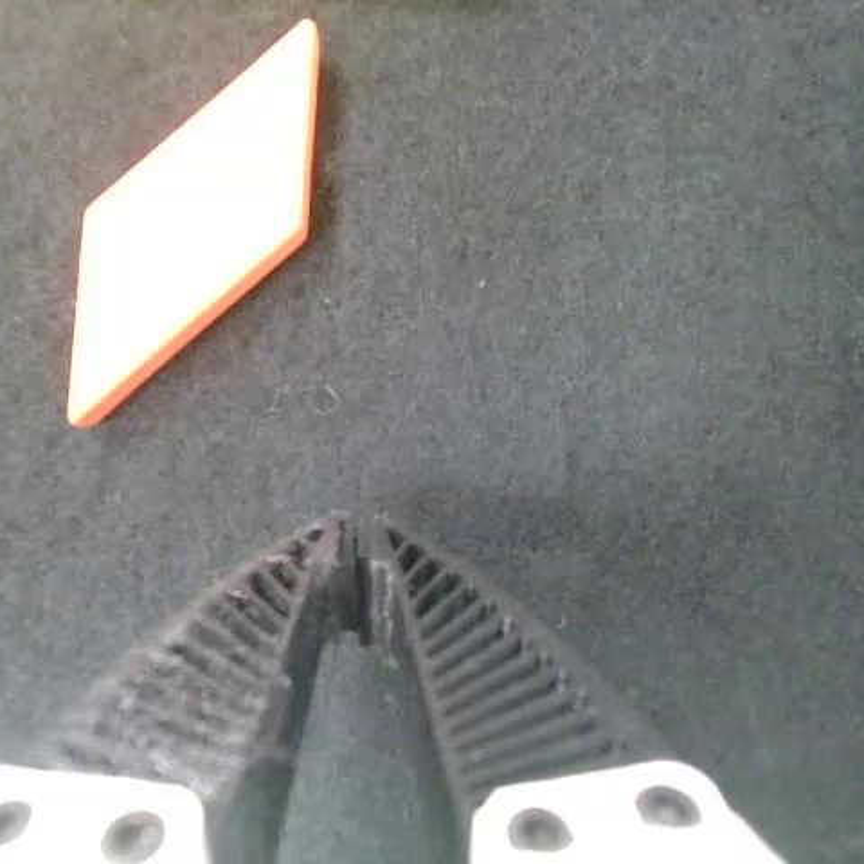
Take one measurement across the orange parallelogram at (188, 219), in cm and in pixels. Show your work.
Actual size: about 2.8 cm
Edge pixels: (139, 162), (249, 288)
Apparent size = sqrt((249 - 139)^2 + (288 - 162)^2) = 167 px
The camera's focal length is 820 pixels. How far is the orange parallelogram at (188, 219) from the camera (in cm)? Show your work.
Depth = focal length * actual size / apparent size = 820 * 2.8 / 167 = 13.7 cm
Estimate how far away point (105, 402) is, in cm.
13.2
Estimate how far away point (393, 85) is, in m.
0.139
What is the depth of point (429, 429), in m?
0.137
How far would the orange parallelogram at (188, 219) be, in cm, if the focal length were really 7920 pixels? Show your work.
Depth = focal length * actual size / apparent size = 7920 * 2.8 / 167 = 132.8 cm
